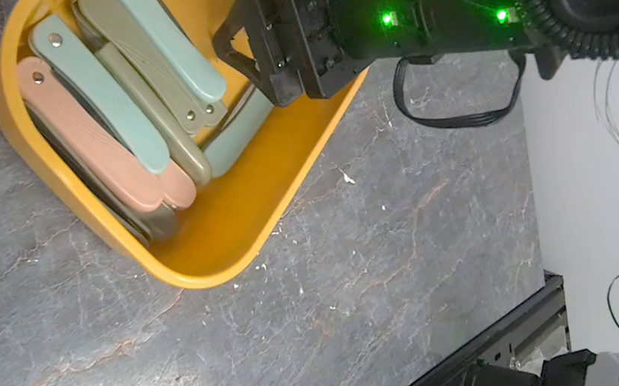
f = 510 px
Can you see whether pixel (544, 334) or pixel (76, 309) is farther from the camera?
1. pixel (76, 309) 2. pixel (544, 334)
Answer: 2
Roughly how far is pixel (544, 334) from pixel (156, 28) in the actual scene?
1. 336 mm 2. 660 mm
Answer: 2
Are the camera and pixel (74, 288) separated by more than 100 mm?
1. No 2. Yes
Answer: 2
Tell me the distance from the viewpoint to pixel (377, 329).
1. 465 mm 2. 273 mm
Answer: 1
